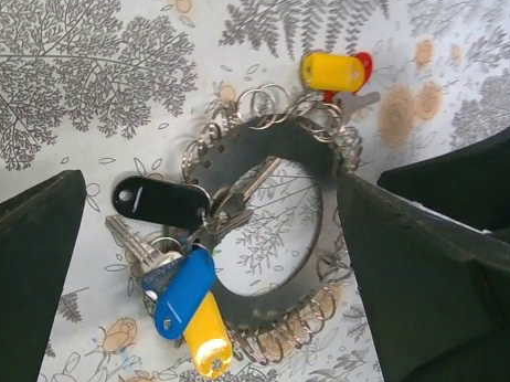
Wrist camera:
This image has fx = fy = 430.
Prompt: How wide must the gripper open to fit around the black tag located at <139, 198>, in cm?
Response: ~2.1 cm.

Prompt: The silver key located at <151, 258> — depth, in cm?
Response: ~22.0 cm.

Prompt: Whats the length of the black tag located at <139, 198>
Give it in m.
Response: ~0.050 m.

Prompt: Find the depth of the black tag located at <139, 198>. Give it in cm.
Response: ~21.0 cm.

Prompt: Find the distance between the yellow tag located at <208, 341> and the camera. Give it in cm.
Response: ~22.0 cm.

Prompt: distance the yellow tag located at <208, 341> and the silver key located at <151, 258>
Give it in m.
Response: ~0.051 m.

